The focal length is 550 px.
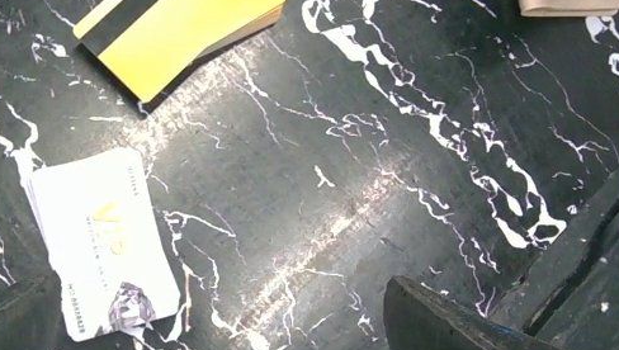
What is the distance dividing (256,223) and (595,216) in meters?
0.23

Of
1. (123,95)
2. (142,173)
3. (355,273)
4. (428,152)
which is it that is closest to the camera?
(142,173)

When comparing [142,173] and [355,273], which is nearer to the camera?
[142,173]

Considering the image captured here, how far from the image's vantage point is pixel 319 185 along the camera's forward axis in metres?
0.33

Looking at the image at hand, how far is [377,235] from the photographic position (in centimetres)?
33.3

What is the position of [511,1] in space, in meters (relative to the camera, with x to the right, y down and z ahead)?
(0.129, -0.111, 0.388)

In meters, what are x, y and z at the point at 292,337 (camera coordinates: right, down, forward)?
(-0.010, 0.092, 0.306)

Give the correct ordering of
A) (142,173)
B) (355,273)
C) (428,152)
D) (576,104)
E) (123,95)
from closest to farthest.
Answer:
(142,173) < (123,95) < (355,273) < (428,152) < (576,104)

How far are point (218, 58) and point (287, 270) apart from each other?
12.7 cm

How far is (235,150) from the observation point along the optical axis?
312 mm

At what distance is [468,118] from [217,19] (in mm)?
169

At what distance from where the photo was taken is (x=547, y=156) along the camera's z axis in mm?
380

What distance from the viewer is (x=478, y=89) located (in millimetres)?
370

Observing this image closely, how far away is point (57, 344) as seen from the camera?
26.4 cm

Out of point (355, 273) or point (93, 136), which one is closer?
point (93, 136)

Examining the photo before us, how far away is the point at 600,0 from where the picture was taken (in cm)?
39.6

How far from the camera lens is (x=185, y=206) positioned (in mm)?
298

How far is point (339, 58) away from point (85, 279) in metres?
0.20

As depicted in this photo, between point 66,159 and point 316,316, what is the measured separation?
6.47 inches

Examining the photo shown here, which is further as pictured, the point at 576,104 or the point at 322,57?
the point at 576,104

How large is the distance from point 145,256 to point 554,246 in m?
0.26

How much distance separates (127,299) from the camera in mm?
260

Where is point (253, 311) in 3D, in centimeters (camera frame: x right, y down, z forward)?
(-3.2, 7.6, 30.1)
